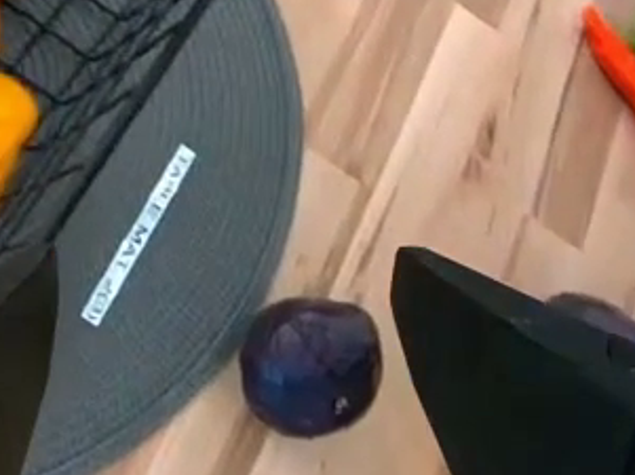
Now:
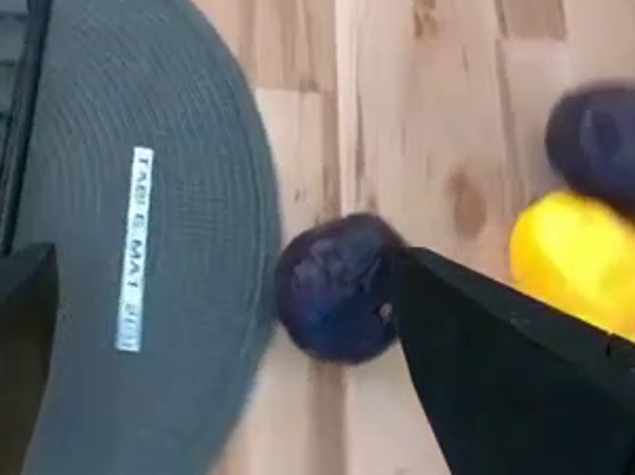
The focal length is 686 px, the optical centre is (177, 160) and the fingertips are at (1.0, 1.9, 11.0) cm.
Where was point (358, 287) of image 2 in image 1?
[331, 369]
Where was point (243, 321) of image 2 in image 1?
[203, 347]
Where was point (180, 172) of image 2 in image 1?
[211, 185]
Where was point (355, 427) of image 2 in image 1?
out of view
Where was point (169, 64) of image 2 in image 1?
[246, 85]
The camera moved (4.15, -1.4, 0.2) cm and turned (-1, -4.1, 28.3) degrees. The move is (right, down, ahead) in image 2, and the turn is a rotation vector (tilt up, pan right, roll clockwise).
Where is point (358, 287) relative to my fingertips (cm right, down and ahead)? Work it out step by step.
Match in image 1: (331, 369)
Lens distortion: small
Corrected for the turn = (331, 369) rotated by (1, 4.1, -28.3) degrees = (461, 250)
Shift in x = 461 − 358 = 103 px
Pixels from centre = 461 − 177 = 284 px
Depth = (focal length × move right − pixels from centre × move ahead) / shift = (686 × 4.15 − 284 × 0.2) / 103 = (2846.9 − 56.8) / 103 = 2790.1 / 103 = 27.1 cm
Right of the camera = (x − centre x) × depth / focal length = (358 − 177) × 27.1 / 686 = 7.2 cm
Down from the camera = (y − centre y) × depth / focal length = (287 − 160) × 27.1 / 686 = 5.0 cm
From the fingertips = (right, down, depth) − fingertips = (7.2, 5.0, 27.1) − (1.0, 1.9, 11.0) = (6.2, 3.1, 16.1) cm
Between the fingers? no
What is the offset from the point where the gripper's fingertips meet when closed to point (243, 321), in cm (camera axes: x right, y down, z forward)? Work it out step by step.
Match in image 1: (203, 347)
Lens distortion: small
Corrected for the turn = (203, 347) rotated by (1, 4.1, -28.3) degrees = (334, 290)
Shift in x = 334 − 243 = 91 px
Pixels from centre = 334 − 177 = 157 px
Depth = (focal length × move right − pixels from centre × move ahead) / shift = (686 × 4.15 − 157 × 0.2) / 91 = (2846.9 − 31.4) / 91 = 2815.5 / 91 = 30.9 cm
Right of the camera = (x − centre x) × depth / focal length = (243 − 177) × 30.9 / 686 = 3.0 cm
Down from the camera = (y − centre y) × depth / focal length = (321 − 160) × 30.9 / 686 = 7.3 cm
From the fingertips = (right, down, depth) − fingertips = (3.0, 7.3, 30.9) − (1.0, 1.9, 11.0) = (2.0, 5.4, 19.9) cm
Between the fingers? no
